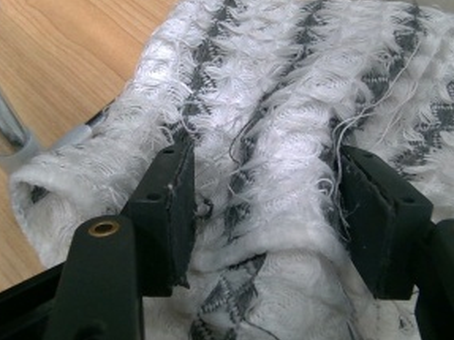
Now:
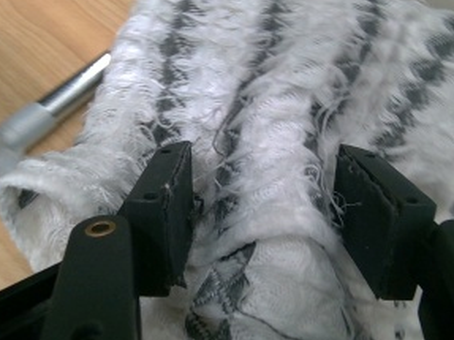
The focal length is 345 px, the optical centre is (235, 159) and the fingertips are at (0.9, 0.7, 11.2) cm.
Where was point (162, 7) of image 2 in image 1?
[199, 14]
